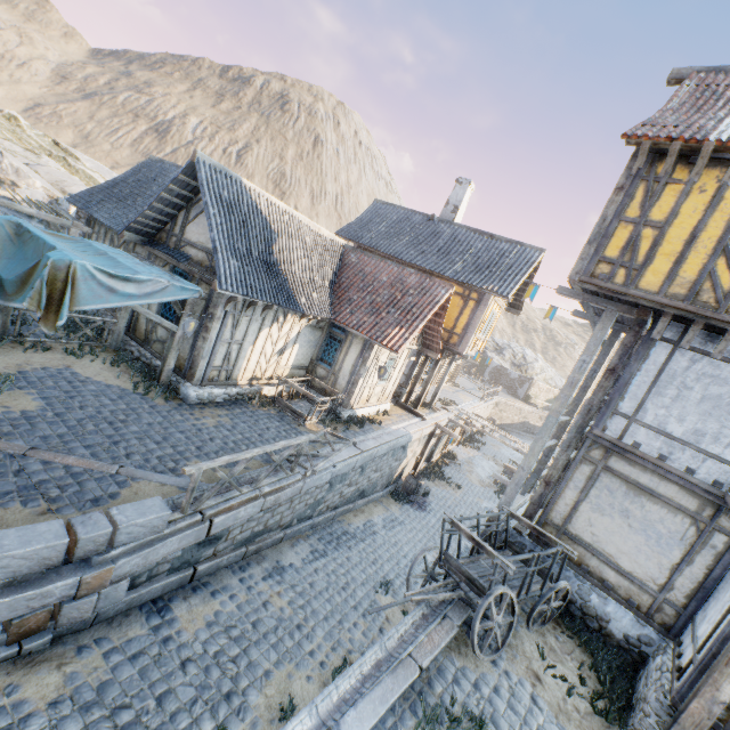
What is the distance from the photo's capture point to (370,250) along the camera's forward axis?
778 inches

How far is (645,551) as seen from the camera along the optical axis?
25.0 ft

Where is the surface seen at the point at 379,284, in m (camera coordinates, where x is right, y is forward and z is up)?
(0.58, 14.82, 3.27)

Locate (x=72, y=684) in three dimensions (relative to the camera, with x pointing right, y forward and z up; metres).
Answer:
(-3.66, 4.57, -4.00)

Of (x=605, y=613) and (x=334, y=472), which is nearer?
(x=605, y=613)

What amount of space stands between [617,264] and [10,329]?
15517 millimetres

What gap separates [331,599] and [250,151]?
3205 inches

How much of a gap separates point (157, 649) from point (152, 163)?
17236 mm

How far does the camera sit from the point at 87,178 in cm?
2611

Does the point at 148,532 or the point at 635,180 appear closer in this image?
the point at 148,532

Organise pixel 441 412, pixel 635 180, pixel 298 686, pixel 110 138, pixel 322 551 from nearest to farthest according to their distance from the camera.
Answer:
1. pixel 298 686
2. pixel 635 180
3. pixel 322 551
4. pixel 441 412
5. pixel 110 138

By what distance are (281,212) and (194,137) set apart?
72660 millimetres

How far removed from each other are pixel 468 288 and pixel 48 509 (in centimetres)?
1637

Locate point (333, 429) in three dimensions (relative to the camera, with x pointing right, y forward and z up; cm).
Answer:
(-110, 1285, -227)

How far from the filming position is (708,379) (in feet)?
23.9

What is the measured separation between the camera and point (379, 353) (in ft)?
46.6

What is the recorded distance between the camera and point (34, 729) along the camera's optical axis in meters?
4.03

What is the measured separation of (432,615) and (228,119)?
307ft

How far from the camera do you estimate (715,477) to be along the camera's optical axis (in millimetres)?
7098

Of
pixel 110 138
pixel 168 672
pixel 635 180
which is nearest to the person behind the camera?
pixel 168 672

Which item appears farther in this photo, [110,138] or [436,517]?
[110,138]

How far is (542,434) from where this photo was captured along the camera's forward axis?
915 cm

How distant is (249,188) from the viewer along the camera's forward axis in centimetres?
1145
